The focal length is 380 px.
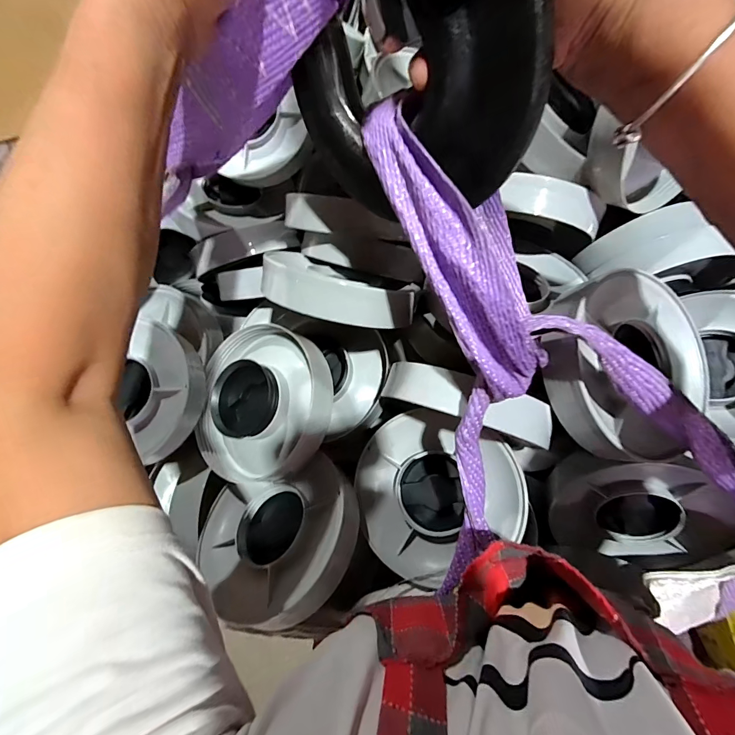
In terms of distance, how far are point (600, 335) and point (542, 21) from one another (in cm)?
16.9

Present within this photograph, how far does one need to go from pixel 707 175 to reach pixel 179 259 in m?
0.618

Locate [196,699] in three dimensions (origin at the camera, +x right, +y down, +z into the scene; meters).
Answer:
(-0.063, 0.124, 0.141)

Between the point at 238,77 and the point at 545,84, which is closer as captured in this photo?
the point at 545,84

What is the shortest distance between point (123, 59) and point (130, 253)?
0.286ft

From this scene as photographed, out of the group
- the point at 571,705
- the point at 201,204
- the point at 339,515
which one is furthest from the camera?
the point at 201,204

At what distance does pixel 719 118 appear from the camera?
0.542 feet

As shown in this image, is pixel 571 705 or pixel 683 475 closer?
pixel 571 705

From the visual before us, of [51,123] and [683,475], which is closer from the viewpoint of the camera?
[51,123]

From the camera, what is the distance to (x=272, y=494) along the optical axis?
38.3 cm

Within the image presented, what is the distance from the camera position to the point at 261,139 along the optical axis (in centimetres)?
44.6

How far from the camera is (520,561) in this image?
0.939 ft

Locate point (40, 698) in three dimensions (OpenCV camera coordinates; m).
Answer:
(-0.103, 0.105, 0.120)

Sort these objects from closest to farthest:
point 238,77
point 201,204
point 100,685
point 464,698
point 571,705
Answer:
point 100,685
point 571,705
point 464,698
point 238,77
point 201,204

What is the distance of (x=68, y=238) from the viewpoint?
0.572 ft

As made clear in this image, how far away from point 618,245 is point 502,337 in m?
0.243

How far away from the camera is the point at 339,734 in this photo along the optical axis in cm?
15.4

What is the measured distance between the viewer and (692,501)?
359mm

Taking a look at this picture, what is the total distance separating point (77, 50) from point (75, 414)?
163mm

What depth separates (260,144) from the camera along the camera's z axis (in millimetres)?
449

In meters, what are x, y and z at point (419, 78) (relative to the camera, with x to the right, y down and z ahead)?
(0.028, -0.157, 0.204)

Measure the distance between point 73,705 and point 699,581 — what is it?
0.446 meters

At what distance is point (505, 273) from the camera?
299 mm
